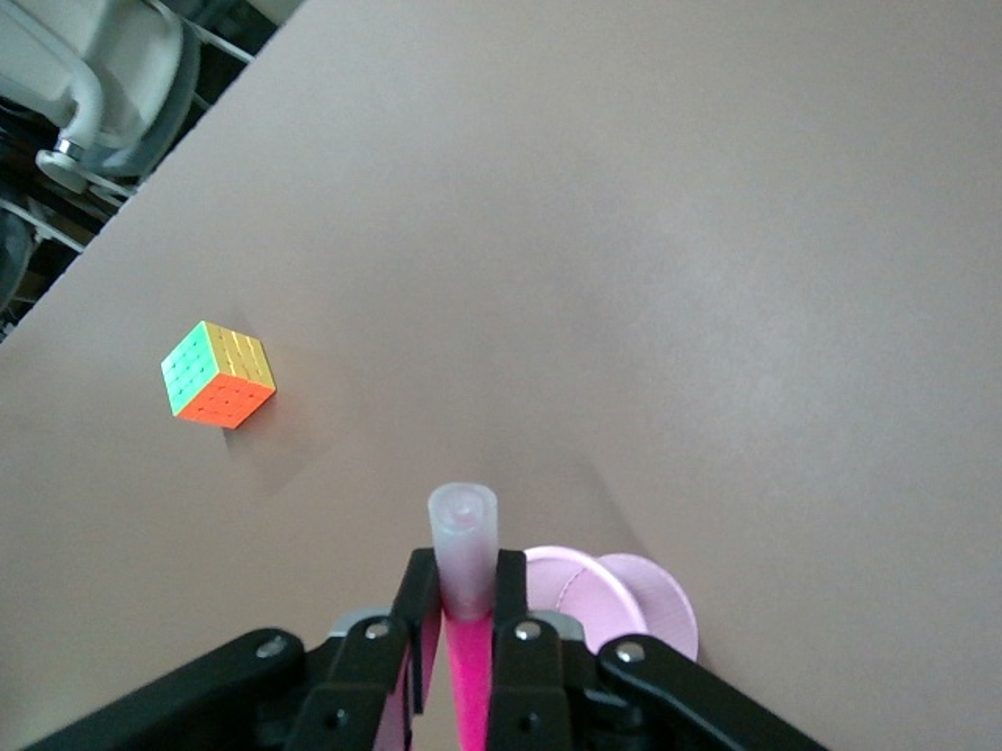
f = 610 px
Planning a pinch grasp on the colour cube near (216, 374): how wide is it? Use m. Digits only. 0.093
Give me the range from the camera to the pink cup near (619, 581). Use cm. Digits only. 25.4
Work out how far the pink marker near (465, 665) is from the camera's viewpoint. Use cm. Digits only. 16.2
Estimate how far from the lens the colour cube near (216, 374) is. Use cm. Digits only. 47.8
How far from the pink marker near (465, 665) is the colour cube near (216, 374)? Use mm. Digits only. 392
